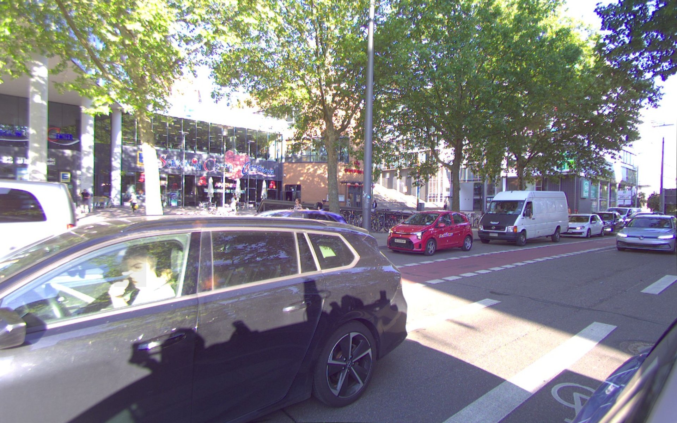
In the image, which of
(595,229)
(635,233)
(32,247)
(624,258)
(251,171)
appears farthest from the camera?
(251,171)

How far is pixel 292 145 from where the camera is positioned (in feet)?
82.1

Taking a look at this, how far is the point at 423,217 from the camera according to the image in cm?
1348

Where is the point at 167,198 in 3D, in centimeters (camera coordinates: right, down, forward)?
(-1826, -91, 3837)

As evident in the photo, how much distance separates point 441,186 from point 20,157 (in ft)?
211

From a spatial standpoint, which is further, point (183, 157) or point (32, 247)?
point (183, 157)

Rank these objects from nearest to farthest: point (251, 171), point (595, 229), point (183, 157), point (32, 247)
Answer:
point (32, 247) < point (595, 229) < point (183, 157) < point (251, 171)

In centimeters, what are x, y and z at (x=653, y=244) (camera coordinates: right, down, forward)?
(1211, 134, 1327)

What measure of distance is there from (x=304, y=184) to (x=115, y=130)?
21.2 meters

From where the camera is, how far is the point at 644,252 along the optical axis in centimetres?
1261

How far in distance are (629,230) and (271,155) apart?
4030cm

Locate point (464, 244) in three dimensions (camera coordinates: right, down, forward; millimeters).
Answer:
(4827, 1312, 12963)

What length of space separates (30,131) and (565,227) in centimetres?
2964

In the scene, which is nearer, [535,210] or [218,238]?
[218,238]

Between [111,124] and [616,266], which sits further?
[111,124]

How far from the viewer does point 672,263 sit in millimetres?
10100

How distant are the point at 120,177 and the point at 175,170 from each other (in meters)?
5.29

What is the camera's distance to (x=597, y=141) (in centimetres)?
2576

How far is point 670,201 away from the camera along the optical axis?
54118 millimetres

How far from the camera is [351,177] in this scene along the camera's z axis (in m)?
45.6

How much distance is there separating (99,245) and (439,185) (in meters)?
72.3

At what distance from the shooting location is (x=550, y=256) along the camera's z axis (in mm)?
11363

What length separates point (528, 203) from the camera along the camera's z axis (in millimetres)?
15890
